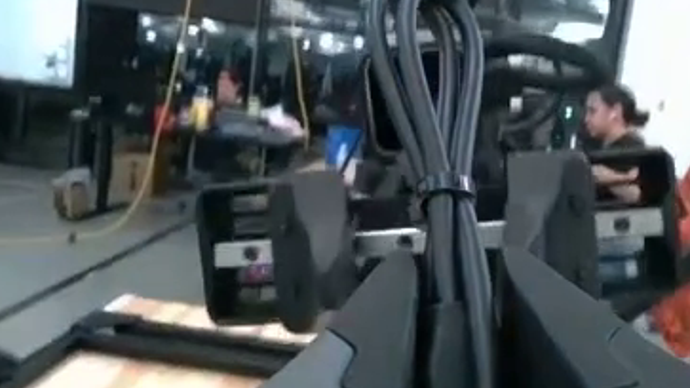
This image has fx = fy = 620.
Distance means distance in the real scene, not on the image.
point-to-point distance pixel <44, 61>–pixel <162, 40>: 3 ft
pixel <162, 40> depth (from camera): 15 ft
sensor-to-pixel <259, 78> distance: 15 ft
